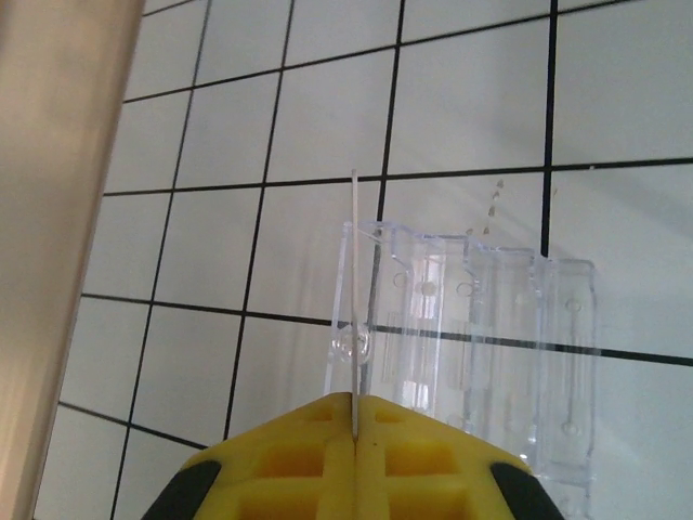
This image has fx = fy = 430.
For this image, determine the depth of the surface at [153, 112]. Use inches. Roughly 16.2in from the viewpoint.
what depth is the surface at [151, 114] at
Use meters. Maybe 0.413m.
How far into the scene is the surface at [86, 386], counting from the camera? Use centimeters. It's roughly 37.7cm from the lens.
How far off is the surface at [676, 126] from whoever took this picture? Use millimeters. That's 219mm.
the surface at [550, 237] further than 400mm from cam No.
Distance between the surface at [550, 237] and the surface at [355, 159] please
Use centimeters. roughly 13.7cm
